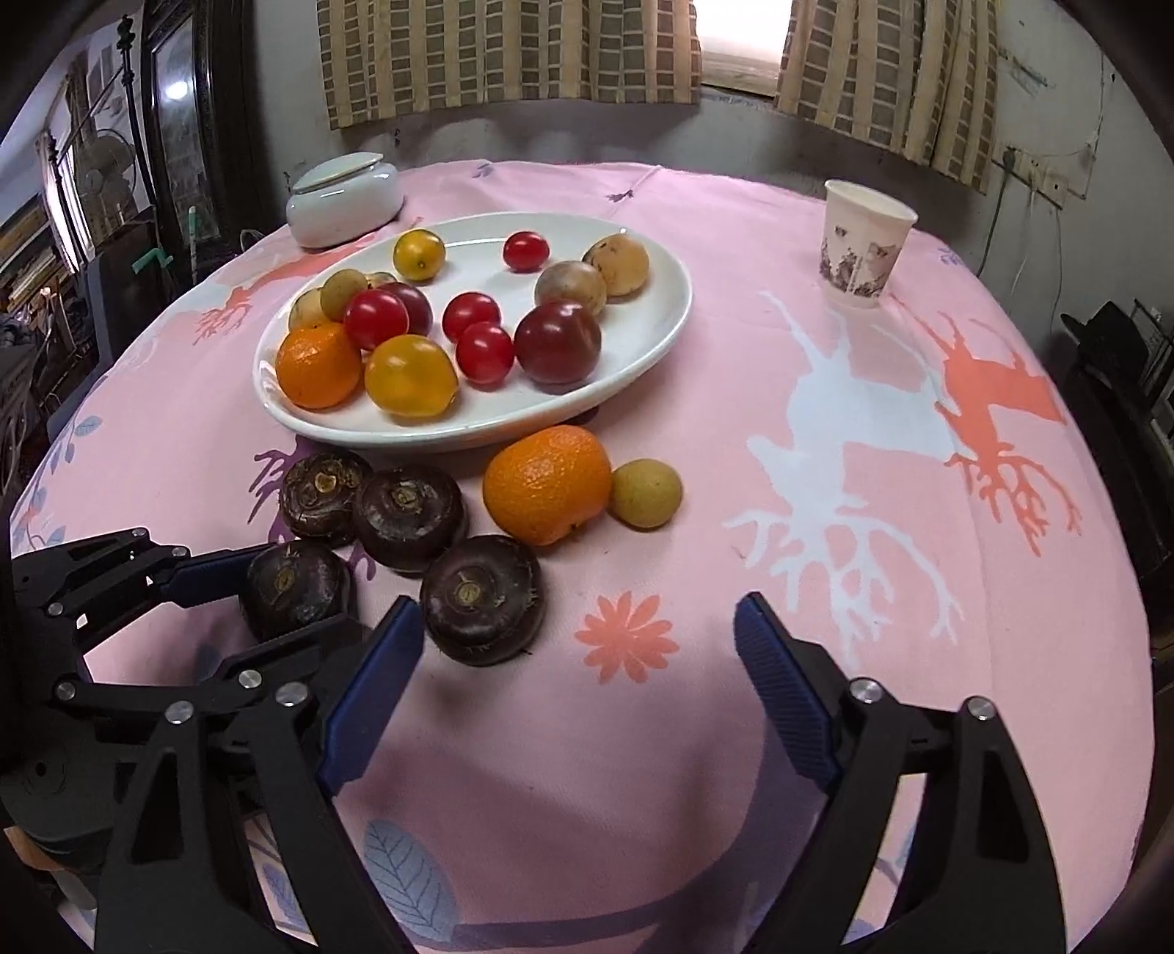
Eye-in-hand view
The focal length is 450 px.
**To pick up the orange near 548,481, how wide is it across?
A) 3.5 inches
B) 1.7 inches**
B

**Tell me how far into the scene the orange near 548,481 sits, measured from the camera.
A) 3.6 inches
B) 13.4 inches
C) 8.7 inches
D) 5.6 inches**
D

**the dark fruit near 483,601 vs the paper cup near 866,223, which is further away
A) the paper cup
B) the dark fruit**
A

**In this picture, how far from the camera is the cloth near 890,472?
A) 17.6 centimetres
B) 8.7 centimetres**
A

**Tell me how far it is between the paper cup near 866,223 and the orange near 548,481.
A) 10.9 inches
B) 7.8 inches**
A

